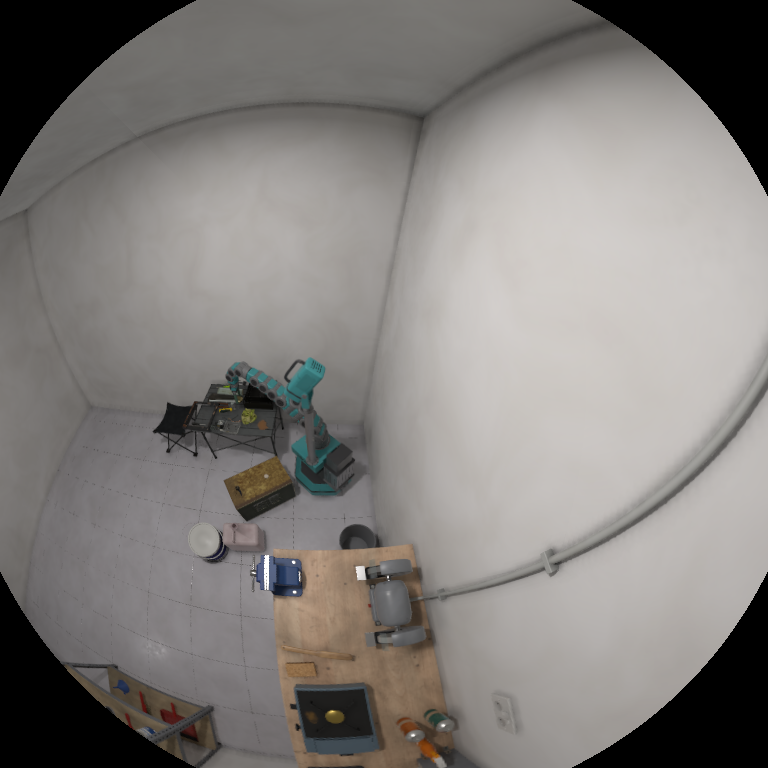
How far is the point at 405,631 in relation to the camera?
57.0cm

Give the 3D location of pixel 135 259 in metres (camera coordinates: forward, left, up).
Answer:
(1.081, 1.805, 0.904)

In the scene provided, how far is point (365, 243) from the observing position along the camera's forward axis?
1.433m

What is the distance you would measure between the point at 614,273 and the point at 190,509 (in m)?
2.568

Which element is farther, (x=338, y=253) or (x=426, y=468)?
(x=338, y=253)

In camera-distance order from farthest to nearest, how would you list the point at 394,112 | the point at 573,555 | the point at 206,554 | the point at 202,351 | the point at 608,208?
1. the point at 202,351
2. the point at 206,554
3. the point at 394,112
4. the point at 573,555
5. the point at 608,208

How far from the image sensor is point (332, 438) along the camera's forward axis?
183.5cm

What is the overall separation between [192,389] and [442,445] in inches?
89.91

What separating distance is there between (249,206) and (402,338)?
1233mm

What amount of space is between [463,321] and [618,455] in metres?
0.552

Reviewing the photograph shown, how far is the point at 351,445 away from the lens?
2.349 metres

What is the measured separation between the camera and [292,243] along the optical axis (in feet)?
4.442

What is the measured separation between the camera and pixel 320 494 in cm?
185.2

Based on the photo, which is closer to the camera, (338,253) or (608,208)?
(608,208)

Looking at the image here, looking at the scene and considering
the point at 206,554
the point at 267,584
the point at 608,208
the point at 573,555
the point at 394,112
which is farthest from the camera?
the point at 206,554

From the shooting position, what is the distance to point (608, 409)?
0.268 meters

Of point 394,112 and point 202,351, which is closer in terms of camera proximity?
point 394,112

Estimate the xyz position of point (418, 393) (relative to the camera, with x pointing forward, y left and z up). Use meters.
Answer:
(1.064, -0.144, -0.040)

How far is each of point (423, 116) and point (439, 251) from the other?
1.029 m

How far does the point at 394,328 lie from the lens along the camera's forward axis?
1490 millimetres

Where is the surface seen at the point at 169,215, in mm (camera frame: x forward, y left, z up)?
(992, 1389, 1091)

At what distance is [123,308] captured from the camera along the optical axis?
1.271m

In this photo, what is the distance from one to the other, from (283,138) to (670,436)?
6.071ft
